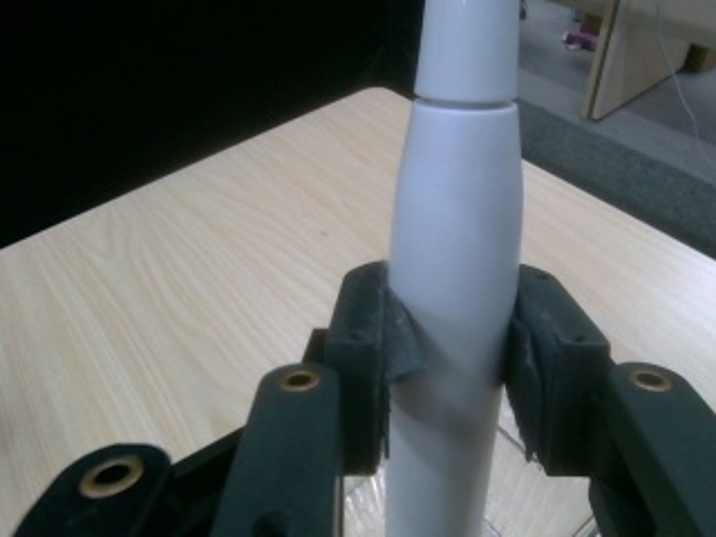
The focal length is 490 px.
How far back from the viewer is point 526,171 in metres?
0.450

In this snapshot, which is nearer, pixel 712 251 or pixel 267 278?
pixel 267 278

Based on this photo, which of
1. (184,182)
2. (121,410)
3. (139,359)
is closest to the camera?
(121,410)

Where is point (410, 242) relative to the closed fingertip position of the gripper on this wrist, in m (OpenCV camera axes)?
(-0.009, -0.011, -0.026)

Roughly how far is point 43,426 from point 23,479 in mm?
34

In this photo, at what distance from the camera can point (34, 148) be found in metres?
0.592

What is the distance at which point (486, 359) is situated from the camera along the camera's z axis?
0.089 meters

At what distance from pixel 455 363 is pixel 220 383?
275mm

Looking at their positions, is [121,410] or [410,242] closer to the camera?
[410,242]

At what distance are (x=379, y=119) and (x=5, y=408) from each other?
1.360 feet

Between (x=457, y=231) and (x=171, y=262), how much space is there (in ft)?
1.246

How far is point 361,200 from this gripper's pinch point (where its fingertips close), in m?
0.343

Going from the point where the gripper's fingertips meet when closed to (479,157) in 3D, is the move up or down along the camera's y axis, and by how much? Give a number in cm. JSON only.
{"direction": "up", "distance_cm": 2.4}

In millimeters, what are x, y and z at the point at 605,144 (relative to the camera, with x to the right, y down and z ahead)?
(745, -375, 1401)

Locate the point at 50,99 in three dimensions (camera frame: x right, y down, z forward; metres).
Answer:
(-0.348, -0.193, 0.581)

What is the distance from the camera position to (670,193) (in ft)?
4.252

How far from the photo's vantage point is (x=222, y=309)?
37.9 cm

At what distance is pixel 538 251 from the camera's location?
38.0 centimetres

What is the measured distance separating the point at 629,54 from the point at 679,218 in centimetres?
51.1

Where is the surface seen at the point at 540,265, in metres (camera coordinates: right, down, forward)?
(0.143, -0.003, 0.370)

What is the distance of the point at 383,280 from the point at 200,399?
0.888ft

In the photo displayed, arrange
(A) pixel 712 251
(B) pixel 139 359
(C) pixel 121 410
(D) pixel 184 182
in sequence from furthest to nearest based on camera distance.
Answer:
1. (A) pixel 712 251
2. (D) pixel 184 182
3. (B) pixel 139 359
4. (C) pixel 121 410

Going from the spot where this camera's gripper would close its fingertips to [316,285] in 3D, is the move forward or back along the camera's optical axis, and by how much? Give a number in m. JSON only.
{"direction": "forward", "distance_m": 0.272}

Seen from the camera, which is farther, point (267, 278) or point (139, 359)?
point (267, 278)

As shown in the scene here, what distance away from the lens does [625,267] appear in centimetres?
35.8

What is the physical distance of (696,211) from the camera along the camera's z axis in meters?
1.254

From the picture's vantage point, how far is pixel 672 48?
148.9cm
